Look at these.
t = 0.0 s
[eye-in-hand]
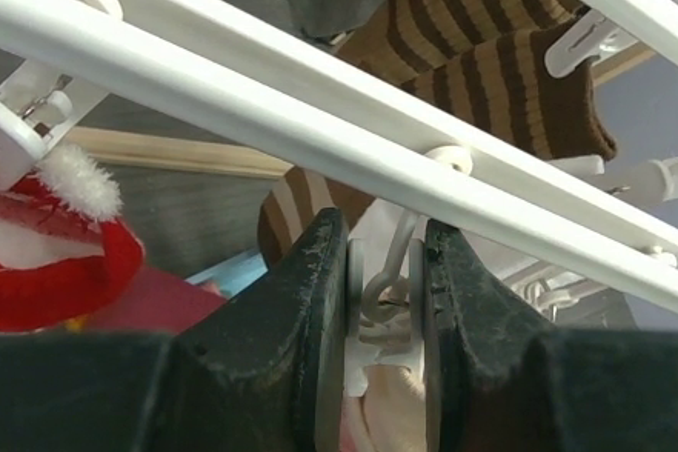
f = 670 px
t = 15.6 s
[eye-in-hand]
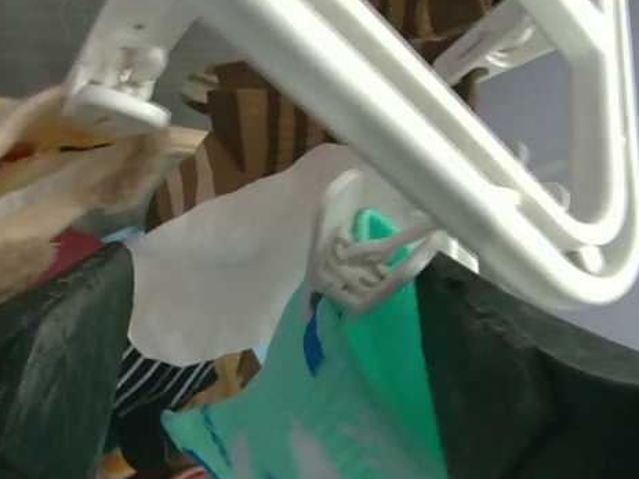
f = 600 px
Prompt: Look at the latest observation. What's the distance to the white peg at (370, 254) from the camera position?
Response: 13.4 centimeters

